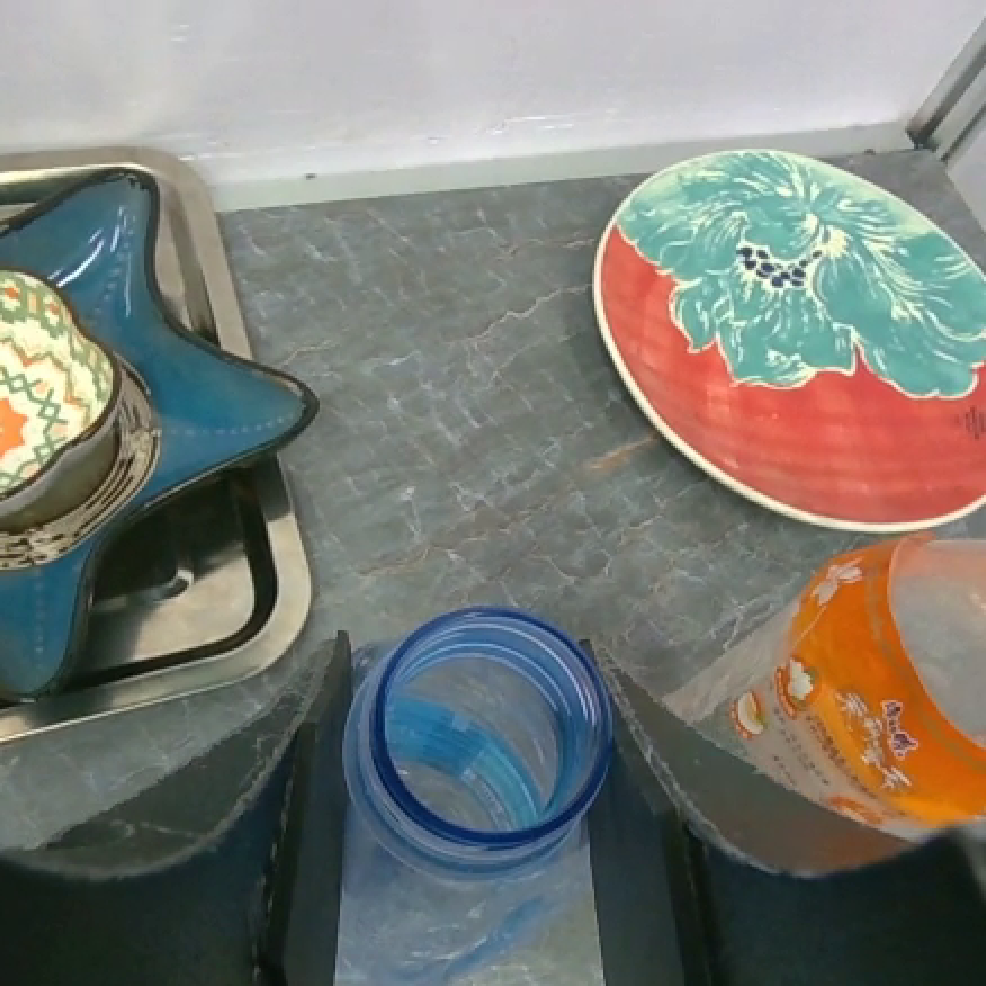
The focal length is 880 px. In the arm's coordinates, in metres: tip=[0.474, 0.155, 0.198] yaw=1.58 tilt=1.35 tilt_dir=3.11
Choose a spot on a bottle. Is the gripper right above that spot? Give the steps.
Bottle: at (944, 680)
Where the gripper would land: (392, 838)
Offset right in the image ≈ 0.089 m
Offset up in the image ≈ 0.000 m
Image right, in the arm's axes = (cos(yaw), sin(yaw)) = (cos(1.58), sin(1.58)) = (-0.009, 1.000)
Image up, in the arm's axes = (-sin(yaw), cos(yaw)) = (-1.000, -0.009)
Move = offset right × image right + offset up × image up = 0.089 × (-0.009, 1.000) + 0.000 × (-1.000, -0.009) = (-0.001, 0.089) m
New position = tip + move = (0.474, 0.155) + (-0.001, 0.089) = (0.473, 0.244) m
Length of the move = √((-0.001)² + 0.089²) = 0.089 m
Lined up (within 0.02 m)? 0.089 ≥ 0.02, so no
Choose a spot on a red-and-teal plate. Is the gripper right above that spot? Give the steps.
Red-and-teal plate: at (813, 343)
Where the gripper would land: (392, 838)
Offset right in the image ≈ 0.194 m
Offset up in the image ≈ 0.231 m
Image right, in the arm's axes = (cos(yaw), sin(yaw)) = (cos(1.58), sin(1.58)) = (-0.009, 1.000)
Image up, in the arm's axes = (-sin(yaw), cos(yaw)) = (-1.000, -0.009)
Move = offset right × image right + offset up × image up = 0.194 × (-0.009, 1.000) + 0.231 × (-1.000, -0.009) = (-0.233, 0.192) m
New position = tip + move = (0.474, 0.155) + (-0.233, 0.192) = (0.241, 0.347) m
Length of the move = √((-0.233)² + 0.192²) = 0.302 m
Lined up (within 0.02 m)? 0.302 ≥ 0.02, so no
